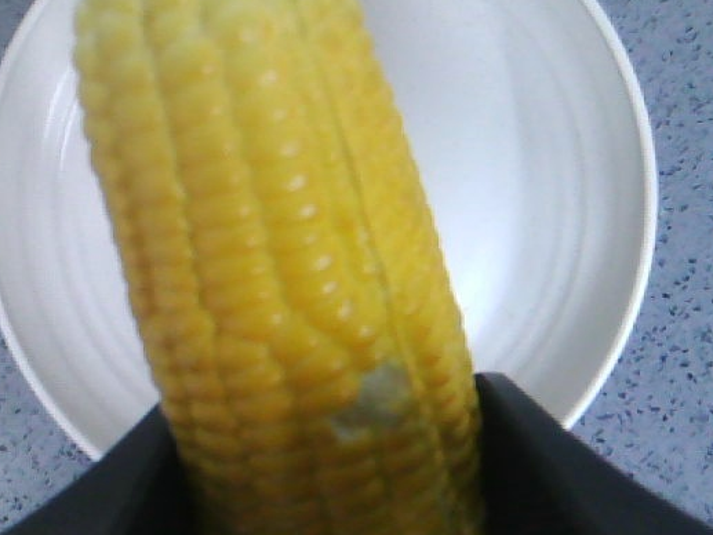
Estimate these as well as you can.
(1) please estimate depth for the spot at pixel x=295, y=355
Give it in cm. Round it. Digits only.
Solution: 8
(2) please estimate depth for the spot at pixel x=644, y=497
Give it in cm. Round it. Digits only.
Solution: 8
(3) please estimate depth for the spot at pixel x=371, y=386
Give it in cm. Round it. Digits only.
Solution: 9
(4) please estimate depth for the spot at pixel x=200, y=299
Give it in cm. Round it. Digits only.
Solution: 8
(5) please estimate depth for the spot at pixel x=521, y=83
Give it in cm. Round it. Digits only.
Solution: 20
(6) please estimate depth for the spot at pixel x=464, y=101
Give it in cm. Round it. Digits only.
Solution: 21
